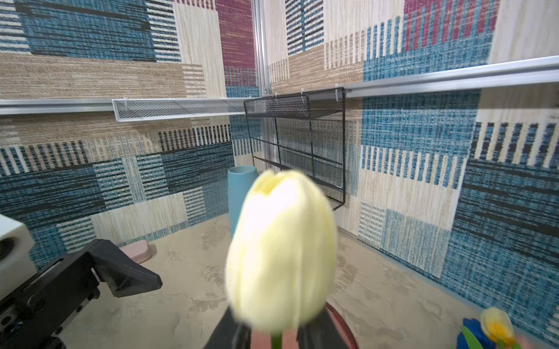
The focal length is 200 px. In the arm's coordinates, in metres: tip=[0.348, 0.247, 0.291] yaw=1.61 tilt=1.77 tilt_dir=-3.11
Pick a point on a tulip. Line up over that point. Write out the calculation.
Tulip: at (498, 329)
Spot straight below the gripper: below the picture
Error right in the picture ≈ 0.305 m
Error up in the picture ≈ 0.128 m
Picture right, in the arm's axes = (cos(yaw), sin(yaw)) = (cos(1.61), sin(1.61)) = (-0.039, 0.999)
Picture up, in the arm's axes = (-sin(yaw), cos(yaw)) = (-0.999, -0.039)
Move = error right × picture right + error up × picture up = 0.305 × (-0.039, 0.999) + 0.128 × (-0.999, -0.039) = (-0.140, 0.300) m
New position = tip + move = (0.348, 0.247) + (-0.140, 0.300) = (0.208, 0.547) m
Length of the move = √((-0.140)² + 0.300²) = 0.331 m
Lined up before moving (within 0.02 m)? 0.331 ≥ 0.02, so no
